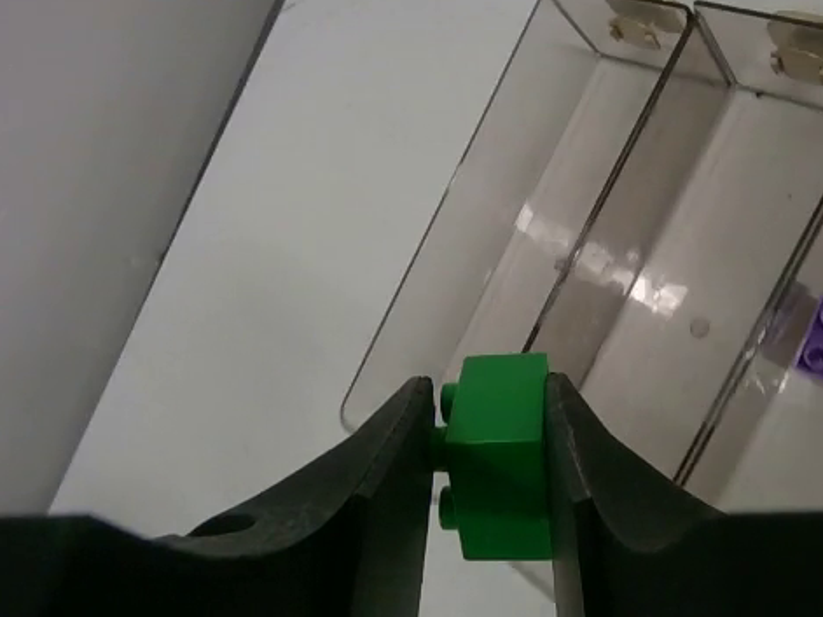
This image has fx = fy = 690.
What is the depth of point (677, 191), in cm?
32.7
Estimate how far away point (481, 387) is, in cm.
14.1
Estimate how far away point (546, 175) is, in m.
0.366
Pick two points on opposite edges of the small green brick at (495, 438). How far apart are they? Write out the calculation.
Real size ≈ 4.1 cm
Opposite edges: (494, 355), (498, 558)
Apparent size = √((498 − 494)² + (558 − 355)²) = 203 px
